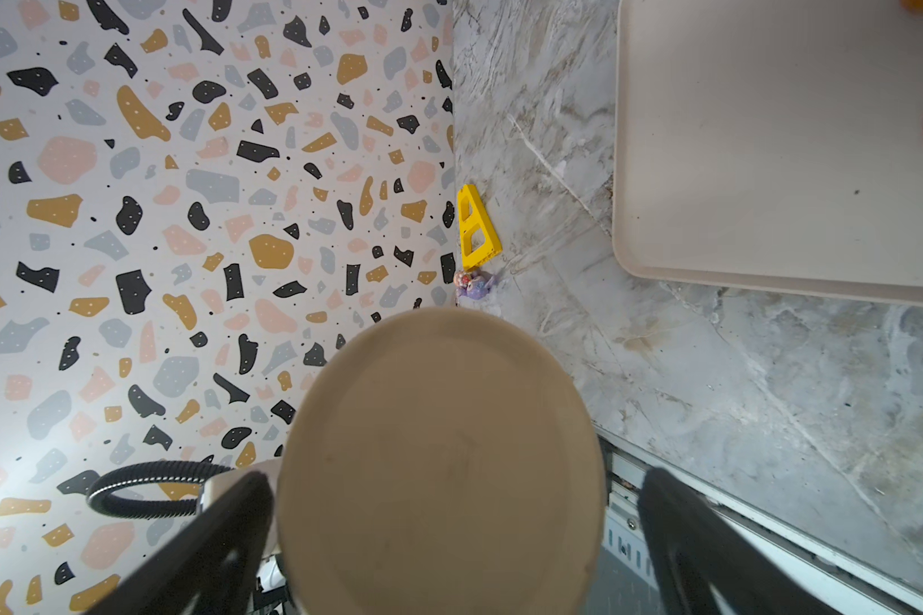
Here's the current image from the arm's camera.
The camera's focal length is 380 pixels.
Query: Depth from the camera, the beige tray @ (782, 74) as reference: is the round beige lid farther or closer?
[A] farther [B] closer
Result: [B] closer
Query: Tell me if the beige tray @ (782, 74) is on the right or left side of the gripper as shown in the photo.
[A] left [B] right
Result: [B] right
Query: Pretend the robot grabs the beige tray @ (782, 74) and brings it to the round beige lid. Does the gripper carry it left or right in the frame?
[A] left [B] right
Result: [A] left
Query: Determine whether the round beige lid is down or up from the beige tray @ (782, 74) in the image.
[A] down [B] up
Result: [A] down
